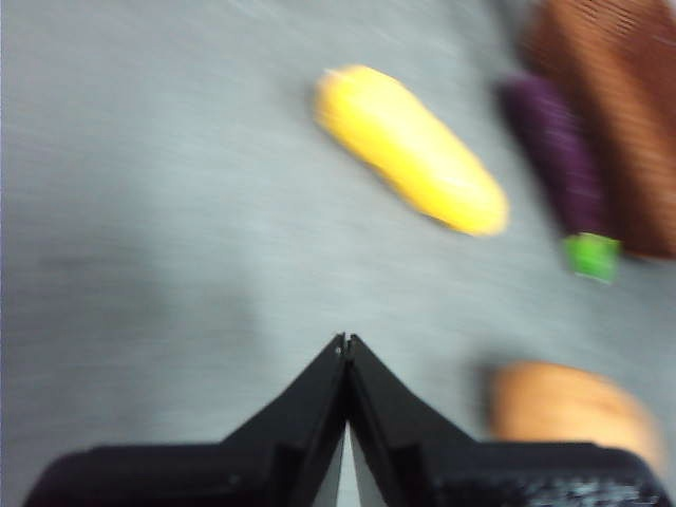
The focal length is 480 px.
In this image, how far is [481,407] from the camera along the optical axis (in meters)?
0.270

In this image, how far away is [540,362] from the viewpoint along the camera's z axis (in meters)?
0.250

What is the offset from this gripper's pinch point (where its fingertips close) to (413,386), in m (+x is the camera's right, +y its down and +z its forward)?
(0.036, 0.044, 0.125)

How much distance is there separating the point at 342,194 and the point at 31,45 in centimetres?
18.0

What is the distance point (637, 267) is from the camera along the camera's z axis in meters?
0.381

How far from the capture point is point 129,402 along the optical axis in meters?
0.198

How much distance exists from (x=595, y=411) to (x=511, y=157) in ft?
0.675

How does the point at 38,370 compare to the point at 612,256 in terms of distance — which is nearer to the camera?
the point at 38,370

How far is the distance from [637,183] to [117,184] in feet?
1.038

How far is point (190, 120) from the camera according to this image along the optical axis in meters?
0.266

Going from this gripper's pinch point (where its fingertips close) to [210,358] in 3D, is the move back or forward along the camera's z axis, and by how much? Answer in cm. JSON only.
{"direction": "forward", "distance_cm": 8.6}

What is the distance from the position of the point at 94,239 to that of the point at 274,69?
6.23 inches

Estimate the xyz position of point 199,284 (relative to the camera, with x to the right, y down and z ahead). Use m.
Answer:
(-0.071, 0.015, 0.230)

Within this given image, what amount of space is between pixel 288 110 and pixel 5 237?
16.6cm

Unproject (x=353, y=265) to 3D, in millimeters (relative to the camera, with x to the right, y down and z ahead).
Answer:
(4, 7, 272)

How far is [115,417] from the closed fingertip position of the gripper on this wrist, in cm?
11.8

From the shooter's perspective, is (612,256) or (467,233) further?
(612,256)

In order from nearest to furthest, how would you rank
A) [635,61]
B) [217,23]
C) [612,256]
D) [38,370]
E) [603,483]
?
[603,483] < [38,370] < [217,23] < [612,256] < [635,61]

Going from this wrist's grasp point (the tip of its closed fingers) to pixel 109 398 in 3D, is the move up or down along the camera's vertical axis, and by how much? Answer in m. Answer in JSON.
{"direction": "down", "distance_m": 0.032}

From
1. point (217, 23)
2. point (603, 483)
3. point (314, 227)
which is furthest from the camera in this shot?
point (217, 23)

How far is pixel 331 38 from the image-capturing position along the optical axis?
1.122ft

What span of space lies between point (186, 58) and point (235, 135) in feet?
0.185

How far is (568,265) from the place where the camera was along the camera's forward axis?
348 mm

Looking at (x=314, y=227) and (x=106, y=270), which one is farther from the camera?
(x=314, y=227)

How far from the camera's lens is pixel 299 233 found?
266mm

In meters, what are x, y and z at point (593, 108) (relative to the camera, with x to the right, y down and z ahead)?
(0.176, -0.104, 0.344)

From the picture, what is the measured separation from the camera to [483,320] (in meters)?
0.295
